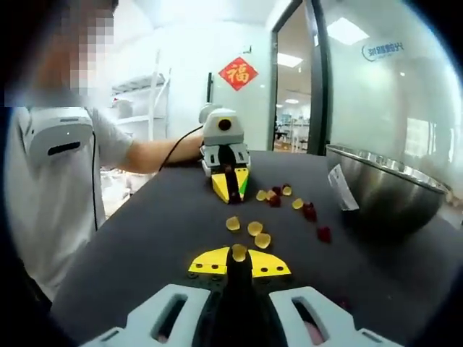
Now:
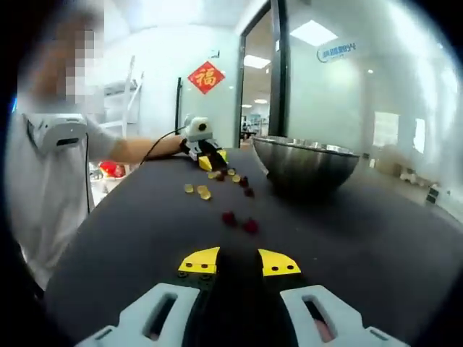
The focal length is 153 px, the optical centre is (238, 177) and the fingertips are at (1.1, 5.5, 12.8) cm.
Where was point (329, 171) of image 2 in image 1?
[419, 209]
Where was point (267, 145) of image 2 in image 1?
[354, 163]
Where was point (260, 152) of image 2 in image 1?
[344, 170]
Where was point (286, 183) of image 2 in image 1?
[367, 214]
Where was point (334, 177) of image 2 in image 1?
[420, 216]
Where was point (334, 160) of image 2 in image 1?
[427, 197]
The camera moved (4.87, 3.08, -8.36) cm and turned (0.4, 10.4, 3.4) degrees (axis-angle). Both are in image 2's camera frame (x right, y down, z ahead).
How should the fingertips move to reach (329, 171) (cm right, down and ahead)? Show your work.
Same point in image 1: (419, 209)
Lens distortion: too large to triangulate
Estimated depth ≈ 17.6 cm
Right of the camera ≈ 12.0 cm
Down from the camera ≈ -0.8 cm
From the fingertips = (right, down, depth) - fingertips = (12.0, -0.8, 17.6) - (1.1, 5.5, 12.8) = (10.9, -6.3, 4.8) cm
If I closed now, would that point be between the fingertips? no
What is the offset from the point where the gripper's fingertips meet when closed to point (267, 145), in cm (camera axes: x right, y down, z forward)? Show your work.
Same point in image 1: (354, 163)
Lens distortion: too large to triangulate
Estimated depth ≈ 21.4 cm
Right of the camera ≈ 4.2 cm
Down from the camera ≈ -4.6 cm
From the fingertips = (right, down, depth) - fingertips = (4.2, -4.6, 21.4) - (1.1, 5.5, 12.8) = (3.1, -10.1, 8.6) cm
If I closed now, would that point be between the fingertips? no
